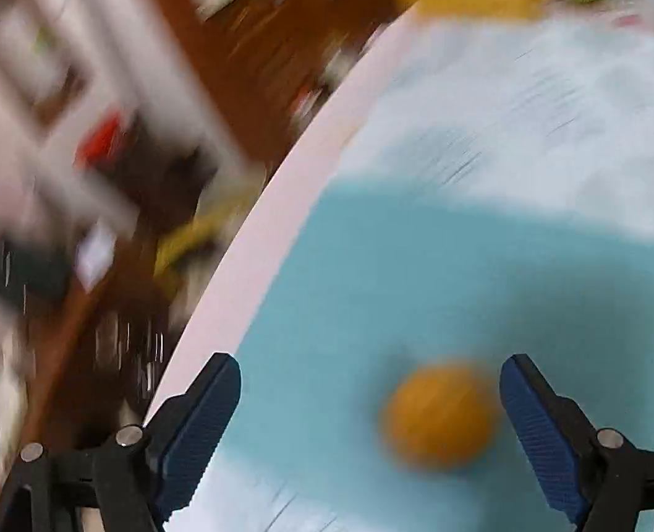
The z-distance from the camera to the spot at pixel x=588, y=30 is 337 mm.
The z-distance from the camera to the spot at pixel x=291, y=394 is 234 mm.
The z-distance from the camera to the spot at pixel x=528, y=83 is 311 mm.
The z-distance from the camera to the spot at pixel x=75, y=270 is 1082 mm.
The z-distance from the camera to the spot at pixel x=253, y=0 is 1060 mm.
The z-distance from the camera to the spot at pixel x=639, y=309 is 178 mm.
